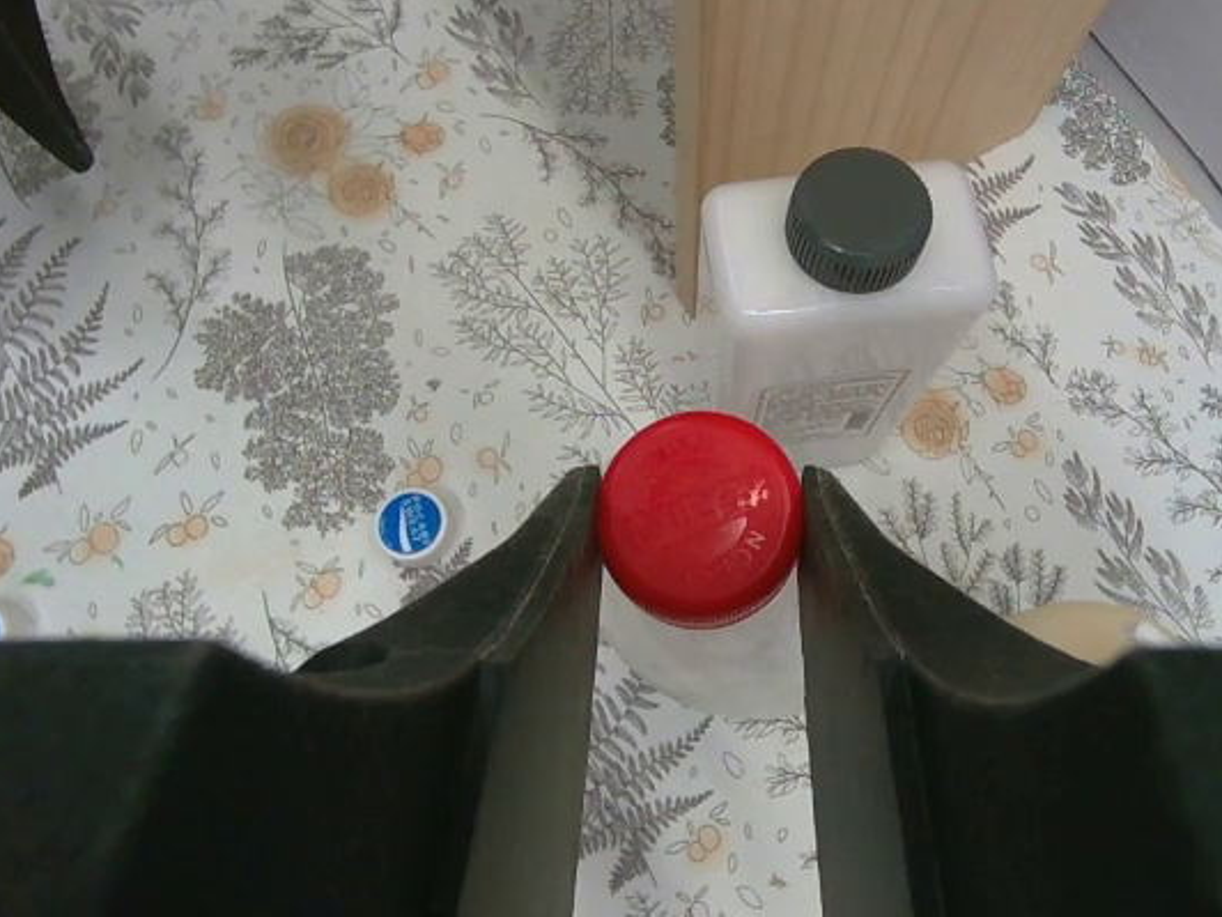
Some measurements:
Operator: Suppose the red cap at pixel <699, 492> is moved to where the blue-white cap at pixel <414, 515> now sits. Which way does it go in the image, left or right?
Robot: left
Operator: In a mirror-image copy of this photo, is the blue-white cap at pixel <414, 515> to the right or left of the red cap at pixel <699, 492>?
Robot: right
